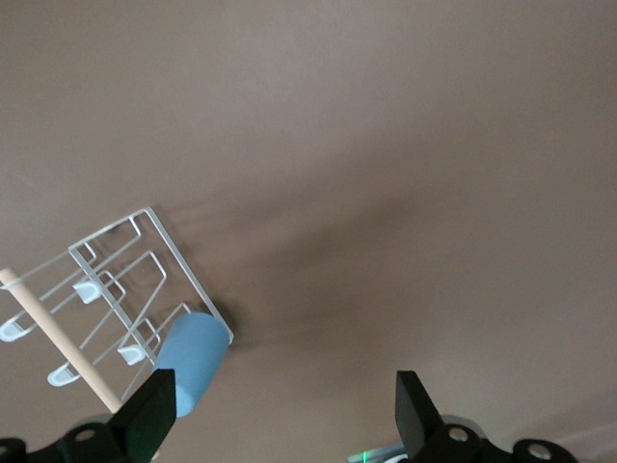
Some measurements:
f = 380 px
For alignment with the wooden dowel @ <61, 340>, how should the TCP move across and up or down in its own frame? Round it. Left 23 cm and down 6 cm
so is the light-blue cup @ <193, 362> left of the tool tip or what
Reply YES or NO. YES
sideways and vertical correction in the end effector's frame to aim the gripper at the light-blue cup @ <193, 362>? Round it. Left 12 cm and down 10 cm
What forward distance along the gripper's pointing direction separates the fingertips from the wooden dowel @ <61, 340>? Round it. Around 19 cm
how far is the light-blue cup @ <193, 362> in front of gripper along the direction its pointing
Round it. Around 24 cm
